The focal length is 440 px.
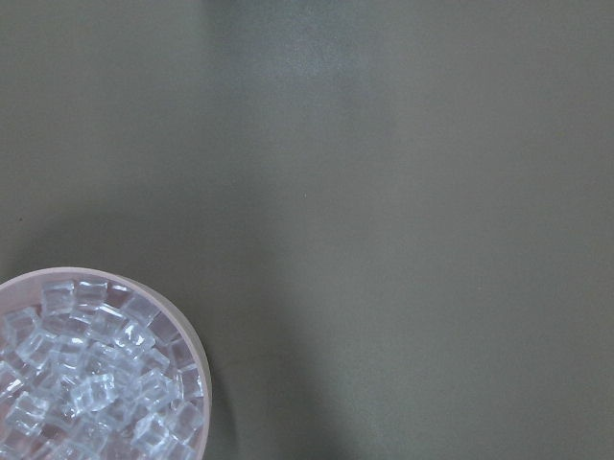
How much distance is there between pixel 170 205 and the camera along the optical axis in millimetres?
403

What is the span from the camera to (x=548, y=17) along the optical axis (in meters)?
0.392

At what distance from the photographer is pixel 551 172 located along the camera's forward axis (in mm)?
391

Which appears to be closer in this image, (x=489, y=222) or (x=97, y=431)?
(x=97, y=431)

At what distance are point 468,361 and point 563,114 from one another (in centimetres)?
23.4

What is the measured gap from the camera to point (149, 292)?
1.029 feet

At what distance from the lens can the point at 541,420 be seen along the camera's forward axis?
0.390 meters

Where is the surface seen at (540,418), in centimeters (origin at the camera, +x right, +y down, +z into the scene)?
(20.5, 16.7, 39.0)

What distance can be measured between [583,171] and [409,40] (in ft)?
0.631

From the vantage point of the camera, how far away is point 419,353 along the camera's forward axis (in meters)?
0.394

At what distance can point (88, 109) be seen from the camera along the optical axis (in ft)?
1.334

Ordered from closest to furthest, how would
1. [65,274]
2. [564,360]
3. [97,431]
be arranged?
[65,274] → [97,431] → [564,360]

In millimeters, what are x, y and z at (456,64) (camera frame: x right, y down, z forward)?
(132, -146, 395)

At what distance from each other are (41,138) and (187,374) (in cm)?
25.5

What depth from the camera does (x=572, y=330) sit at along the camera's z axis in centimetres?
38.9

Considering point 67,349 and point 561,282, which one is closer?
point 67,349

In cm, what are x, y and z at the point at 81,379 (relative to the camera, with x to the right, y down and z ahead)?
(-17.5, 11.7, 34.1)

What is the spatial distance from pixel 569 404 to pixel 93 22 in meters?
0.550

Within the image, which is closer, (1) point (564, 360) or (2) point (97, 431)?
(2) point (97, 431)

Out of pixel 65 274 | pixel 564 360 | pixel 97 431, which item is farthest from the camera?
pixel 564 360

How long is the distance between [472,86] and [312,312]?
247 millimetres

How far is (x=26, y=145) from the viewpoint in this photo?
40.8cm

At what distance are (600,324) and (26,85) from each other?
561 mm
